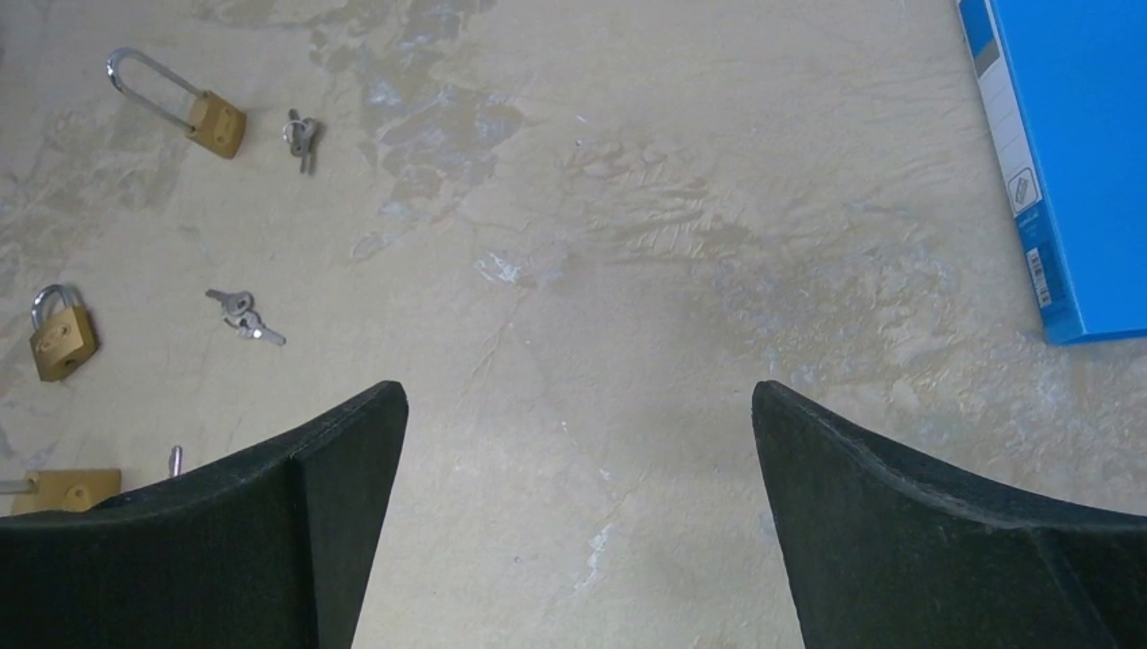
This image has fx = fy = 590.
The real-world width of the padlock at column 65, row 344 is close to 0.04 meters.
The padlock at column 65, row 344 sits 0.34 meters from the camera.
